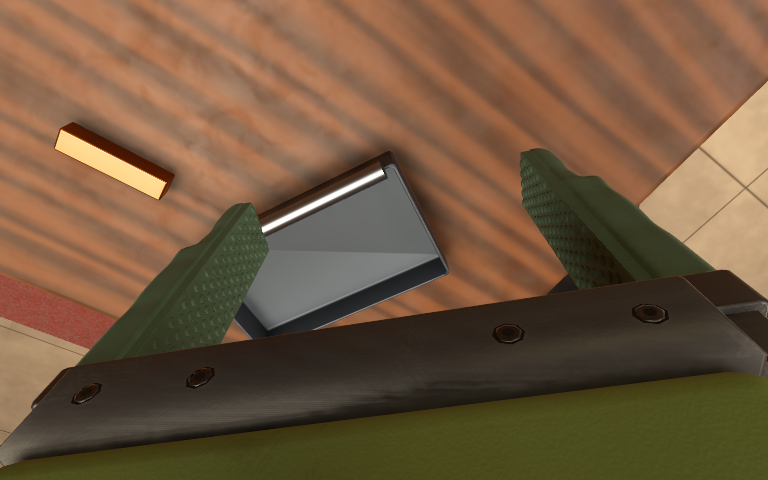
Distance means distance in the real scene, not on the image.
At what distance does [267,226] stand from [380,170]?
0.360 feet

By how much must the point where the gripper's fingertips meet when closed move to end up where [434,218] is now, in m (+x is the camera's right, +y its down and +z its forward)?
(0.049, -0.006, 0.256)

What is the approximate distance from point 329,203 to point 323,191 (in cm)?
1.1

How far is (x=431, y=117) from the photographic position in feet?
1.278

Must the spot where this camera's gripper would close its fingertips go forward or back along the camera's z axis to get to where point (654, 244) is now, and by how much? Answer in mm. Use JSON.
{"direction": "back", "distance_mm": 86}

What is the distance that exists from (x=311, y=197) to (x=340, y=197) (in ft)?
0.082

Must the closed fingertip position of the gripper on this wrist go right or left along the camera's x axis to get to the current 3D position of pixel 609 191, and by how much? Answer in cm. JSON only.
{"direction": "right", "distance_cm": 6.3}

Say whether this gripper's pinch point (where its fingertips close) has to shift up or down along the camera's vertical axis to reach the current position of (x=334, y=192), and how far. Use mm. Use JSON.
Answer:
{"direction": "up", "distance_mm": 25}

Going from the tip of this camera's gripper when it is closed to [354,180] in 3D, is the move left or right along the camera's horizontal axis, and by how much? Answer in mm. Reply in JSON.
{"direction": "left", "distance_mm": 26}

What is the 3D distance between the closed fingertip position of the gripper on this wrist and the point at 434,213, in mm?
258

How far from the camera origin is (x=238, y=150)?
397 mm

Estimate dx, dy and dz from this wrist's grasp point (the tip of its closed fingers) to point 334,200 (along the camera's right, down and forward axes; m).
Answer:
(-0.043, -0.018, 0.187)

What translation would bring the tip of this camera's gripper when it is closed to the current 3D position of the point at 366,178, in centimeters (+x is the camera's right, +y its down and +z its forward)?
(-1.6, -3.6, 17.9)

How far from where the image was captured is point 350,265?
46.0 cm

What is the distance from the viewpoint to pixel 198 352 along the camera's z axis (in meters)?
0.079

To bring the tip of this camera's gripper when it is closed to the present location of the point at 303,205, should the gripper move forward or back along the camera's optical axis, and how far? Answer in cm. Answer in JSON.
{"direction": "forward", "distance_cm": 19.0}

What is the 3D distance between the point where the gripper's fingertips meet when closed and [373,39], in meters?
0.225

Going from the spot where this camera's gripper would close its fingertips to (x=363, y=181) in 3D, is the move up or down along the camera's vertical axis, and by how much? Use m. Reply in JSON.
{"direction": "up", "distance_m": 0.033}

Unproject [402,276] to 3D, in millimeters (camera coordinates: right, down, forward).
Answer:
(19, 38, 463)

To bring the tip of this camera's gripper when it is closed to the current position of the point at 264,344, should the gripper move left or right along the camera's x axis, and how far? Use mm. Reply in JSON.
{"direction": "left", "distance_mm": 22}
